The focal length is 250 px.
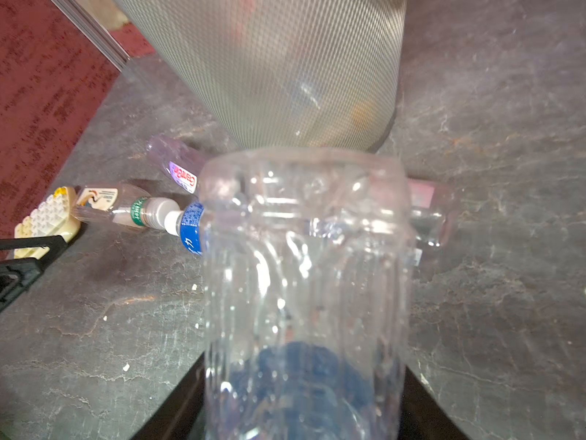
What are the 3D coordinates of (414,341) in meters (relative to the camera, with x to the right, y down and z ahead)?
(0.105, 0.098, 0.215)

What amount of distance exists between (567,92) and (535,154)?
0.260ft

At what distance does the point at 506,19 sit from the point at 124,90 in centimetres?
74.1

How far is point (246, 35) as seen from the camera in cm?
15.5

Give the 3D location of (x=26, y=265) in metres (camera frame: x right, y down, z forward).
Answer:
(-0.212, 0.034, 0.198)

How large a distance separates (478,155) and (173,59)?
11.62 inches

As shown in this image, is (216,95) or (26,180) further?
(26,180)

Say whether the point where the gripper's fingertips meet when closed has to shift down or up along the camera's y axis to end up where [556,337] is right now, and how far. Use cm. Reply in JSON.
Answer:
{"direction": "down", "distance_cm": 3.4}

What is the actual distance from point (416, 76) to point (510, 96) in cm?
10.5

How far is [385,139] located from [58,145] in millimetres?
742

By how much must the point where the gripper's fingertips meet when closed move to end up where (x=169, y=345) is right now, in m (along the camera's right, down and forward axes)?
(-0.144, 0.089, 0.198)

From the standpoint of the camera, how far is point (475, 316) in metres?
0.207

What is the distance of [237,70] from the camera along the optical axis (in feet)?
0.572

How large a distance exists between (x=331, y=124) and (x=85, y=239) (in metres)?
0.449

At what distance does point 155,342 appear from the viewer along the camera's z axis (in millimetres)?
301

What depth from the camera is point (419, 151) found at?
10.96 inches

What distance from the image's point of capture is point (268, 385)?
0.060 metres

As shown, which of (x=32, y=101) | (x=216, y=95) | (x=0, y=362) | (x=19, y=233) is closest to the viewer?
(x=216, y=95)

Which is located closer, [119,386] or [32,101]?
[119,386]

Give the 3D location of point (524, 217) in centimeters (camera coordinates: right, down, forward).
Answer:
(20.9, -0.2, 22.2)

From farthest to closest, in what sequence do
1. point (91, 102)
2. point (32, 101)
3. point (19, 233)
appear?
point (91, 102) > point (32, 101) > point (19, 233)

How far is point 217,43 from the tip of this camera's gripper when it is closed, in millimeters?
173

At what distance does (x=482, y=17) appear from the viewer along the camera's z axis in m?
0.319

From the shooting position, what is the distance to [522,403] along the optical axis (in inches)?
7.11

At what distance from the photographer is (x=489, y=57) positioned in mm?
294

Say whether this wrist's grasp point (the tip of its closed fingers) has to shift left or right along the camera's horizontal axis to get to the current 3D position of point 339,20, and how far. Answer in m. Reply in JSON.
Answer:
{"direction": "right", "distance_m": 0.032}

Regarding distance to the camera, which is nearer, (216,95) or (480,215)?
(216,95)
